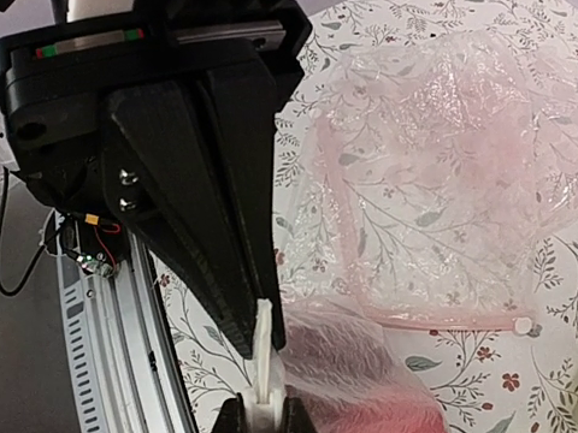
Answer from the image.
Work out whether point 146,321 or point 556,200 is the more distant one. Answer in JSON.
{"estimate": "point 146,321"}
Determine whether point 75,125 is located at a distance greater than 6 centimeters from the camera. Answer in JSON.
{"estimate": true}
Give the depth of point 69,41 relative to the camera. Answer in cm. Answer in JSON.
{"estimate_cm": 8.9}
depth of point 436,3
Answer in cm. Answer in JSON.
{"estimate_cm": 54.0}
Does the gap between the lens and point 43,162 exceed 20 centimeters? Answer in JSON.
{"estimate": false}
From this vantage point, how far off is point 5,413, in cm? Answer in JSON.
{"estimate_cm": 39.7}
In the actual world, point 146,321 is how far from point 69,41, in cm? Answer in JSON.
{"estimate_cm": 37.7}
